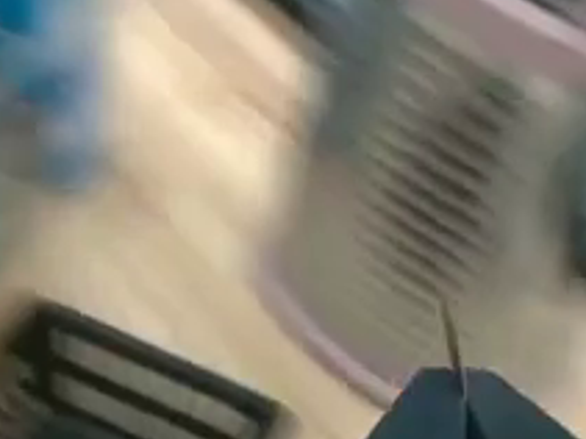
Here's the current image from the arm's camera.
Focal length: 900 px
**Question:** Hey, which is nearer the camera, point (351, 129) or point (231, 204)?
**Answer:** Point (351, 129) is closest.

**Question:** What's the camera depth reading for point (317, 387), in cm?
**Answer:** 40 cm.

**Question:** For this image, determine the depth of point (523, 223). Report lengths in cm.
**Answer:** 31 cm, roughly.

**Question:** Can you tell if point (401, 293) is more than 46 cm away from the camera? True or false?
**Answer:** false

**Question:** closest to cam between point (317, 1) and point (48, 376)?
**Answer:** Closer: point (48, 376)

